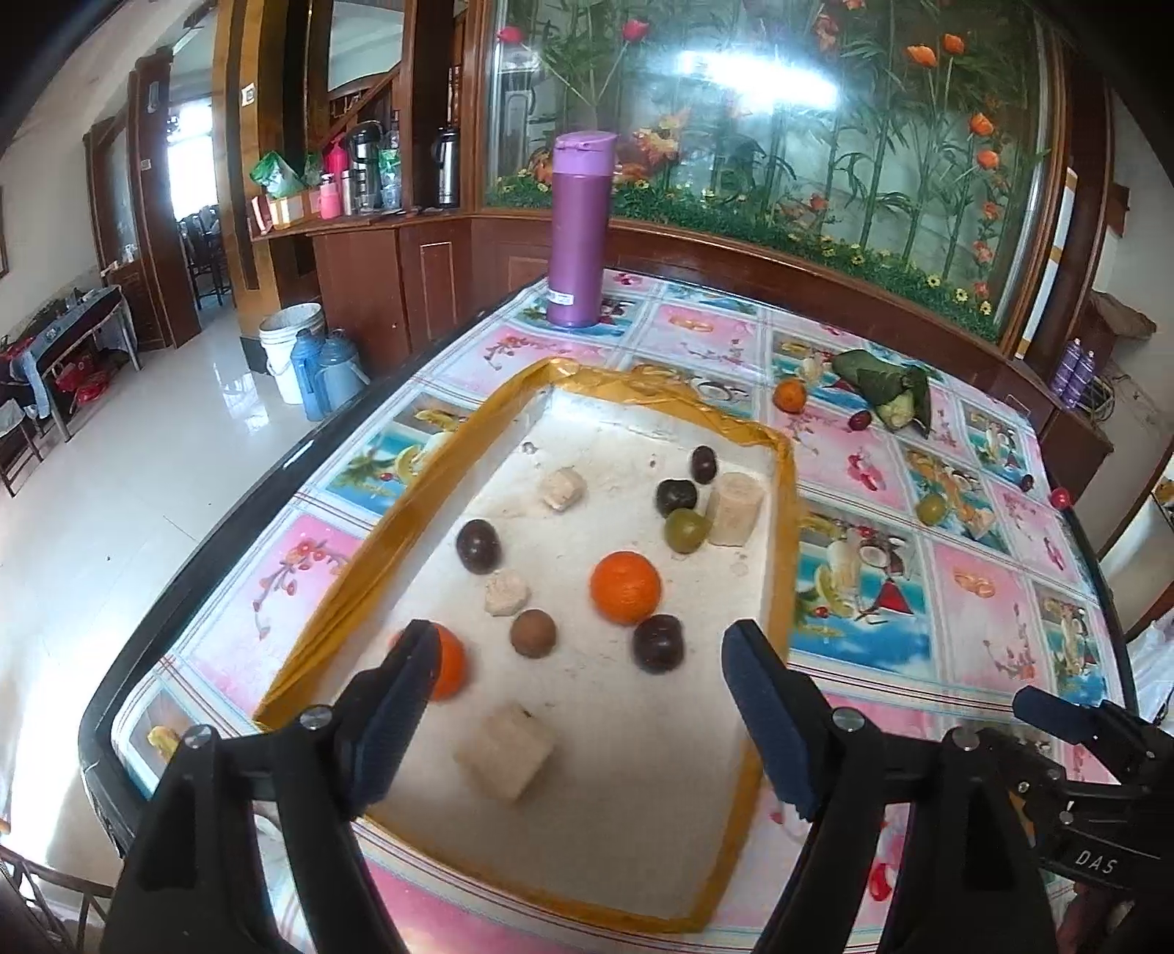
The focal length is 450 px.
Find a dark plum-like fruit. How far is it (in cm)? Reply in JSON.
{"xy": [659, 643], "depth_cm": 19.3}
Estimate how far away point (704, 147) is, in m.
0.932
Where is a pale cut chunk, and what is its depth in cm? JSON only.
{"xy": [505, 751], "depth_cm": 14.3}
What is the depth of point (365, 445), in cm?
30.3
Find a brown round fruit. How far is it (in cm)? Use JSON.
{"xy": [534, 633], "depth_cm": 19.7}
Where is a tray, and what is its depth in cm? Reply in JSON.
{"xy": [345, 588], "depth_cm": 17.6}
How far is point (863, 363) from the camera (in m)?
0.419
